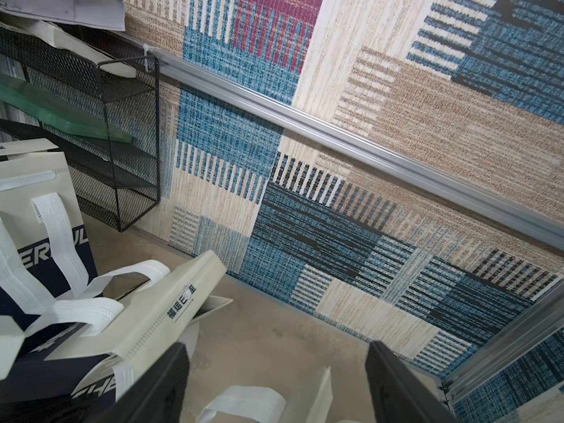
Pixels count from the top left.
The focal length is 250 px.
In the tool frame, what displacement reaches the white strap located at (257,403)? Left 1.7 cm; down 13.2 cm; forward 5.8 cm
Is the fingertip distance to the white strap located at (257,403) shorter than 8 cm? Nope
